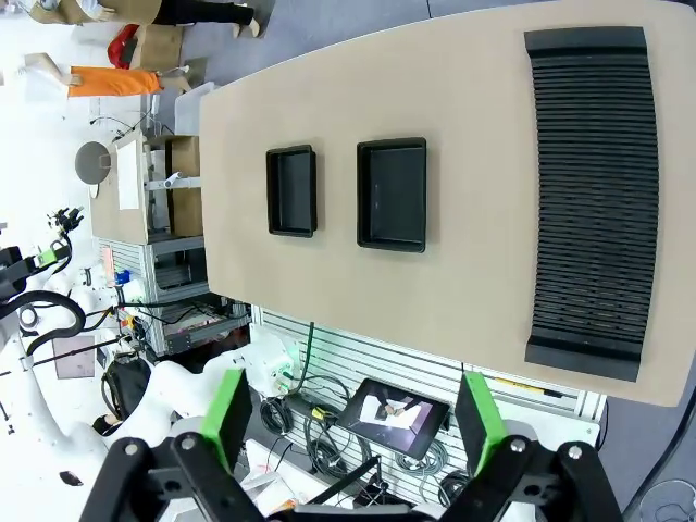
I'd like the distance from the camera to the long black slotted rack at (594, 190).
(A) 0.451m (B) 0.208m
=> A
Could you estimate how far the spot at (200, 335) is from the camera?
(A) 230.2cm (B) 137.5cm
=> A
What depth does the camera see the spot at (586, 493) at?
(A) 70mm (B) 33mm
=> A
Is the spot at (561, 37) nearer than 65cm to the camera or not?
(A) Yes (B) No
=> A
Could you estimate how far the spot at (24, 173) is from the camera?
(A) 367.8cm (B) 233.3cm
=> B
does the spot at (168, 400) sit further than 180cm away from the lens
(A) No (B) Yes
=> A
